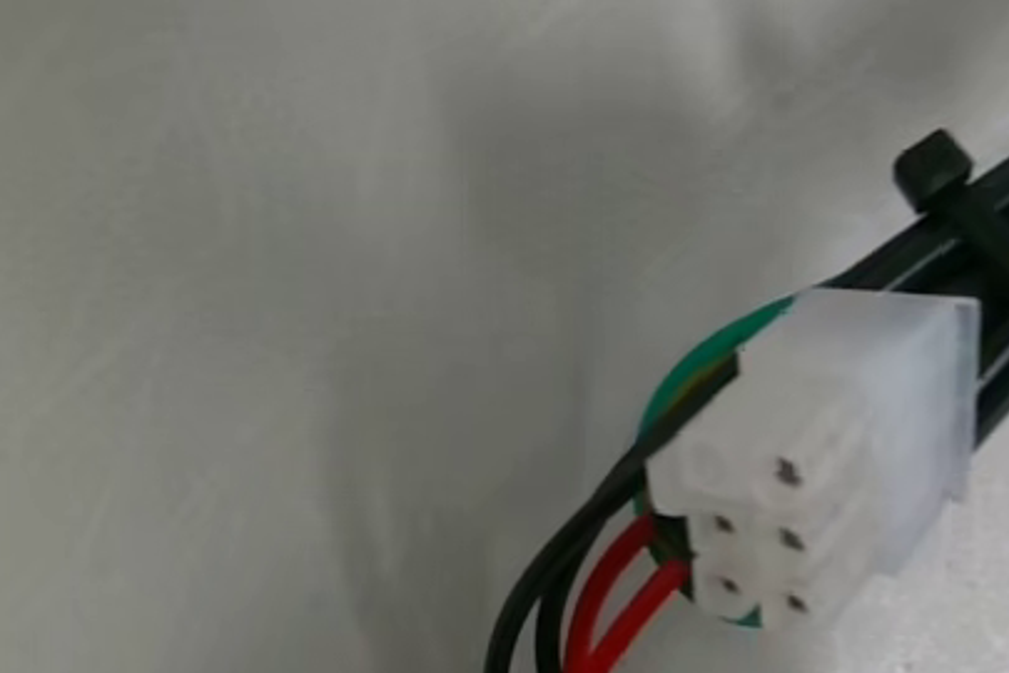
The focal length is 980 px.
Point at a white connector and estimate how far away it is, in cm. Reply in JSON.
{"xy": [830, 447], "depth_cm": 5.2}
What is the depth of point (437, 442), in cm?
9.0
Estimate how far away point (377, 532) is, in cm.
9.1
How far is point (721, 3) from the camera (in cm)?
8.2
